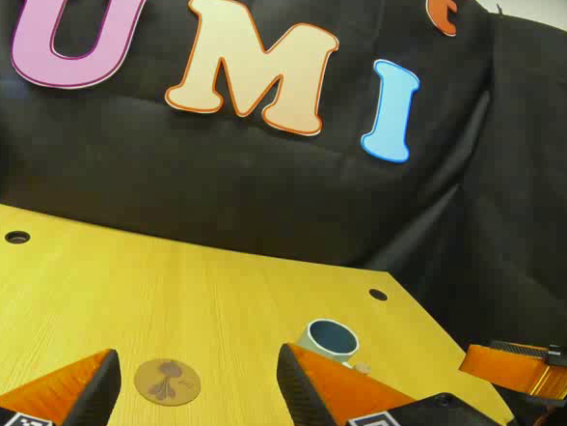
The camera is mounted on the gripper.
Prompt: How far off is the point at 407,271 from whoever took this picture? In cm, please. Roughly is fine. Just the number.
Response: 87

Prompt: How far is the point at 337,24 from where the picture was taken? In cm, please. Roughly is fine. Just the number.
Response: 58

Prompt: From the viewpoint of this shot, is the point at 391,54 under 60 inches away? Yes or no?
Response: Yes.

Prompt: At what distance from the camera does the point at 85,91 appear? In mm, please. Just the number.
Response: 457

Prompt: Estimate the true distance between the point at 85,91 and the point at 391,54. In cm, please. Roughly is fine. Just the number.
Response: 70

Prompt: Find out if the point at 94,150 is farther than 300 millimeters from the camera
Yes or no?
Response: Yes.

